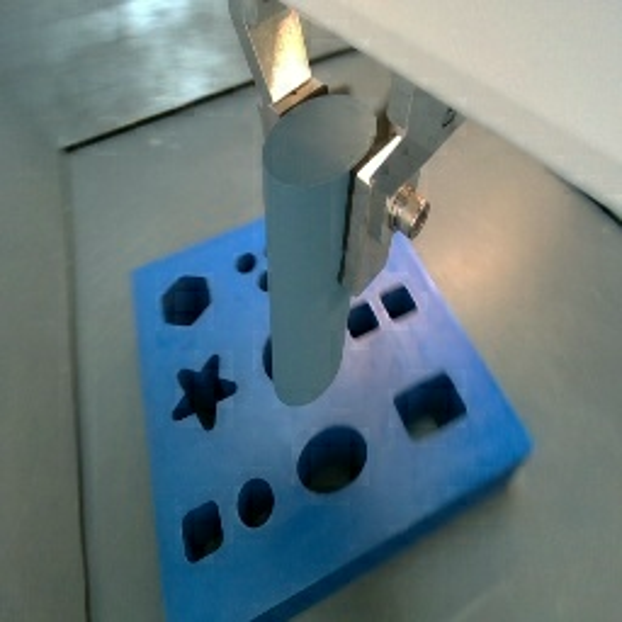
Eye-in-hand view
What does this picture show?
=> It shows a robot gripper holding a grey cylinder over a blue shape-sorting board.
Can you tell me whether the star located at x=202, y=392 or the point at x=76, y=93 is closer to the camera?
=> The star located at x=202, y=392 is closer to the camera.
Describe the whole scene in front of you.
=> My metal gripper is holding a grey cylinder above a blue board with holes of various shapes, including a star, a hexagon, ovals and squares. The board rests on a plain grey surface. Part of a pale, smooth object covers the upper right corner of the view.
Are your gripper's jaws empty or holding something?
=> They are holding something.
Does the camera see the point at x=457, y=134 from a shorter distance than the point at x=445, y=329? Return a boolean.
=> False
